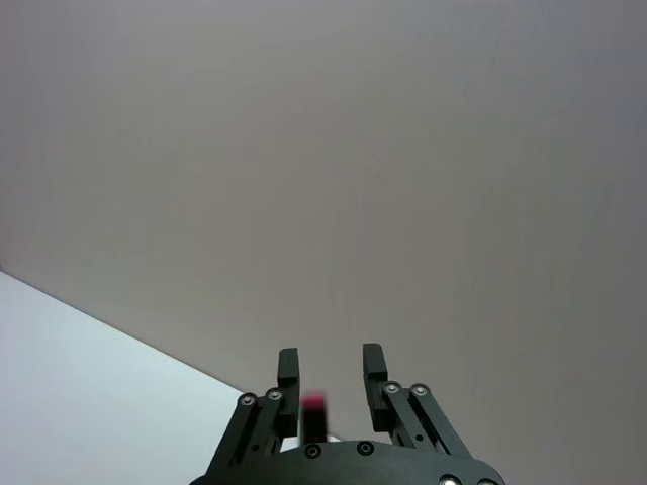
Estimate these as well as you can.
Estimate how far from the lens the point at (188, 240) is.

I'd say 20.1 inches.

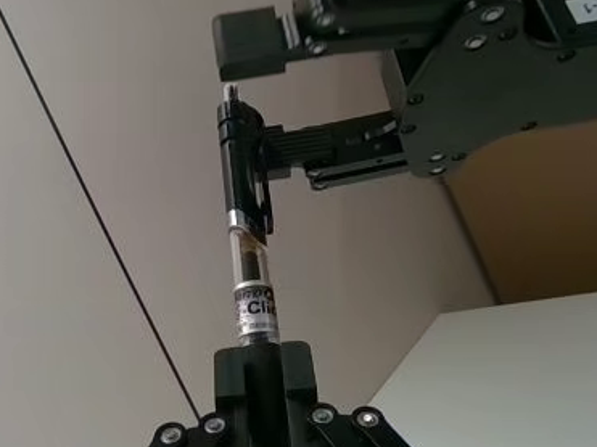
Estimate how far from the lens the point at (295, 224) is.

I'd say 30.2 inches.

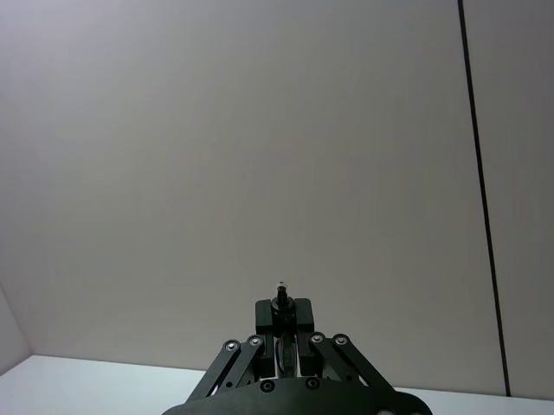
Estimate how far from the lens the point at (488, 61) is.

I'd say 13.0 inches.

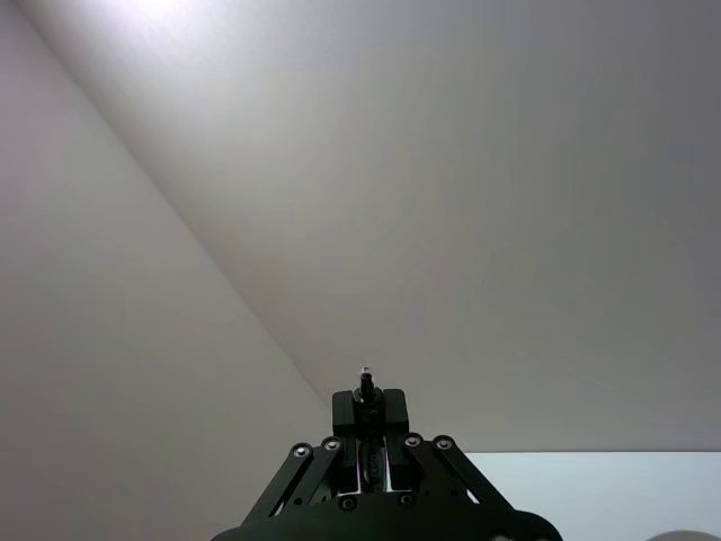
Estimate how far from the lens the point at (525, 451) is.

I'd say 26.8 inches.

